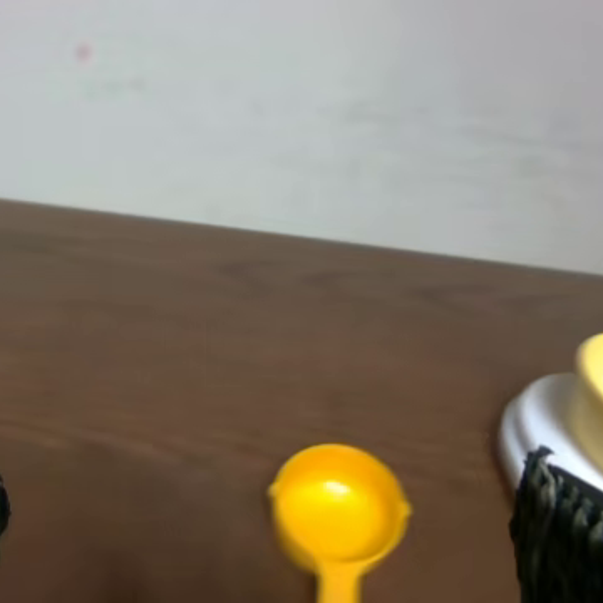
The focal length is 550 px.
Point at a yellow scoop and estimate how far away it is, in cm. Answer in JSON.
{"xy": [339, 501], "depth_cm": 30.0}
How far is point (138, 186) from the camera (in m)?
0.599
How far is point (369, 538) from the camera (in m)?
0.281
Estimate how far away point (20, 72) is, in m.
0.543
